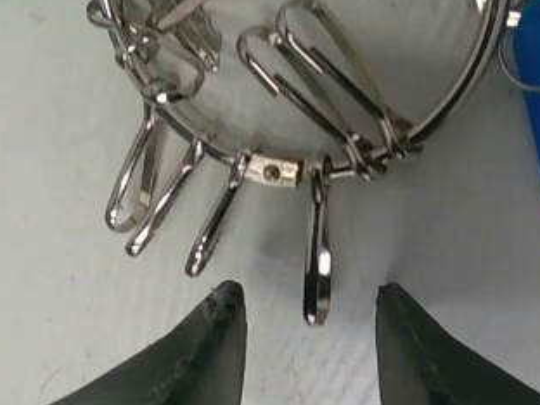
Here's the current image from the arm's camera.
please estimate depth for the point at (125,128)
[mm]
162mm
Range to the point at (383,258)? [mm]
148mm
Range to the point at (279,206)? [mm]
153mm
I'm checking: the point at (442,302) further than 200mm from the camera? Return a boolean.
False
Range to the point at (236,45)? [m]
0.143m
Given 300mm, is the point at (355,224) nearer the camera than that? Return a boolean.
True
